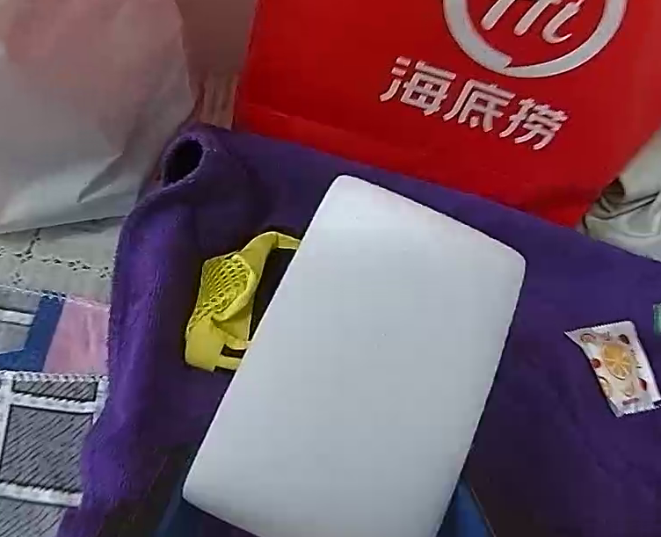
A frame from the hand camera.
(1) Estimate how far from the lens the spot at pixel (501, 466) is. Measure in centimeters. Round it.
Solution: Depth: 23 cm.
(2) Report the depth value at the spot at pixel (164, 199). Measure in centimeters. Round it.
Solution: Maybe 21 cm.
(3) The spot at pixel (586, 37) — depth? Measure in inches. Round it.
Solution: 9 in, roughly.
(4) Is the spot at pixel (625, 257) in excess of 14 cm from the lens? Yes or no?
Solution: yes
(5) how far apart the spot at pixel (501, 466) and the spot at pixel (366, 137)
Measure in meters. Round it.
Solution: Around 0.18 m, point to point.
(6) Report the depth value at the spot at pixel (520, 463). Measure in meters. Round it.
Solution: Roughly 0.24 m from the viewpoint.
